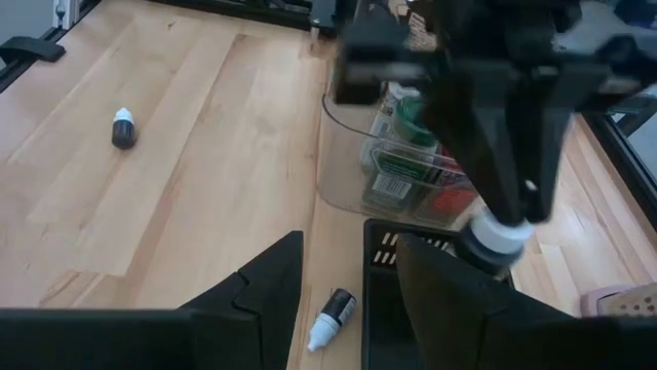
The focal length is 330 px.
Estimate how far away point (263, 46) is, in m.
0.468
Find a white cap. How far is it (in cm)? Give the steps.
Pixel: (324, 329)
Endpoints: (310, 350), (332, 317)
Size in pixels = sqrt((332 - 310)^2 + (350 - 317)^2) = 40 px
Actual size ≈ 2.7 cm
Distance from the camera = focal length * actual size / size in pixels = 330 * 2.7 / 40 = 22.3 cm
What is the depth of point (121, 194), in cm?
29.4
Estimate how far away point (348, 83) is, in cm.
19.7
